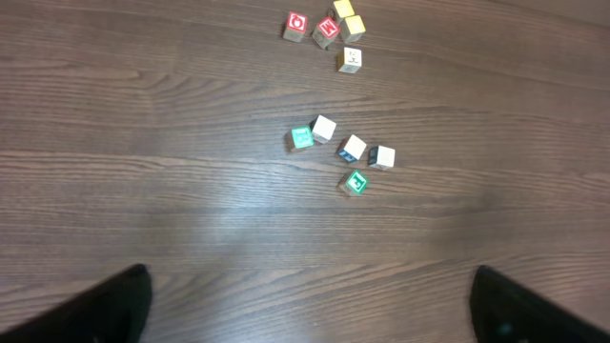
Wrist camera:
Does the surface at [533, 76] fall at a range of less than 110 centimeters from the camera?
Yep.

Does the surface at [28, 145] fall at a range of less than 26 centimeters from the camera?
Nope.

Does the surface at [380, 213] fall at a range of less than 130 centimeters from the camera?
Yep.

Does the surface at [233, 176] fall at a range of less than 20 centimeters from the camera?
Nope.

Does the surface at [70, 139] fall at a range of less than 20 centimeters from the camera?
Nope.

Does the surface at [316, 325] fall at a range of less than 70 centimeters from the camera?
Yep.

